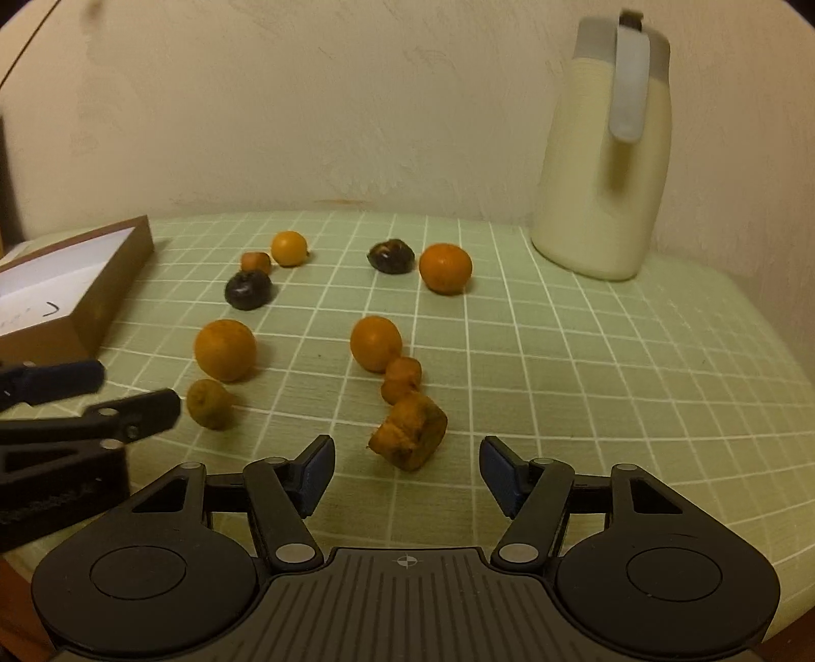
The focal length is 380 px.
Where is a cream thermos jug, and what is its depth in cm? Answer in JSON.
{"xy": [601, 168], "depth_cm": 27.8}
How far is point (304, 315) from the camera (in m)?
0.279
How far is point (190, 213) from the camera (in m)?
0.475
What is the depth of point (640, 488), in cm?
7.6
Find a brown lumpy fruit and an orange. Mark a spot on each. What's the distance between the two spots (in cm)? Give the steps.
Brown lumpy fruit: pixel (410, 431), depth ≈ 16.8 cm
Orange: pixel (376, 344), depth ≈ 22.3 cm
Offset in the image plane ≈ 4.4 cm
Depth offset = 22.3 - 16.8 = 5.5 cm
Straight-line distance = √(offset in the image plane² + depth offset²) = √(4.4² + 5.5²) = 7.0 cm
